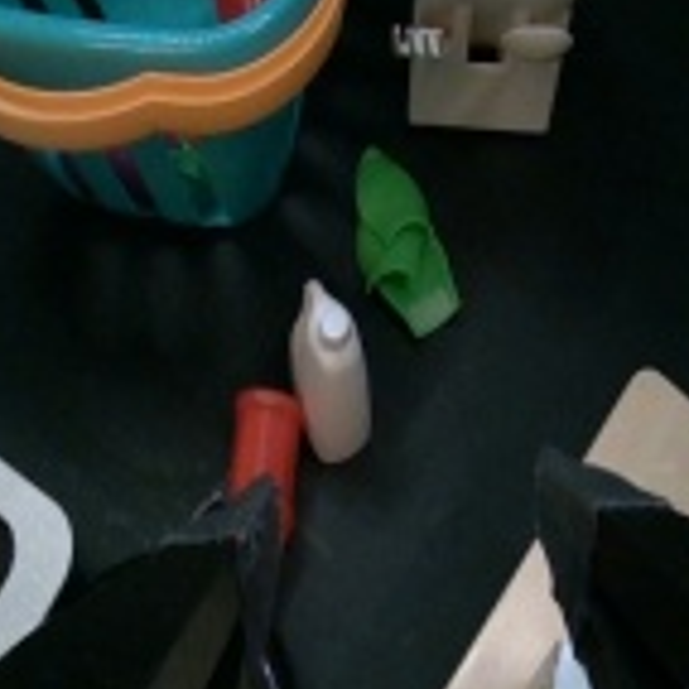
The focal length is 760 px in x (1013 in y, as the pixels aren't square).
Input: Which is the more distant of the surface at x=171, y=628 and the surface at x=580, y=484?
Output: The surface at x=580, y=484
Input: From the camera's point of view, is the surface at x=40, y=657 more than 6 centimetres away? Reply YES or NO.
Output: YES
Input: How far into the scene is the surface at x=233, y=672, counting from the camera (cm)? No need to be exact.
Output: 12 centimetres
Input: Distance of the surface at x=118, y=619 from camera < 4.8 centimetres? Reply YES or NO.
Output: NO
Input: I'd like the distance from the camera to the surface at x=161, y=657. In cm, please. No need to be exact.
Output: 8 centimetres
